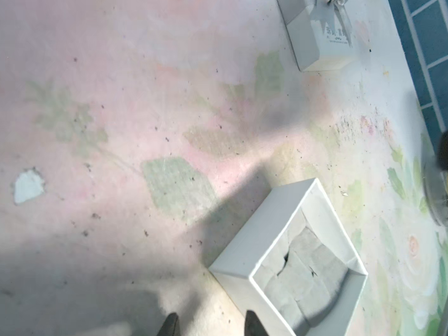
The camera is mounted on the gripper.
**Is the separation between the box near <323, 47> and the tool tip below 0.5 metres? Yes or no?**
Yes.

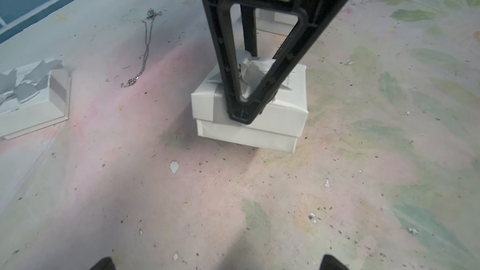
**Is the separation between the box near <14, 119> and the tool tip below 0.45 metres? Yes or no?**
Yes.

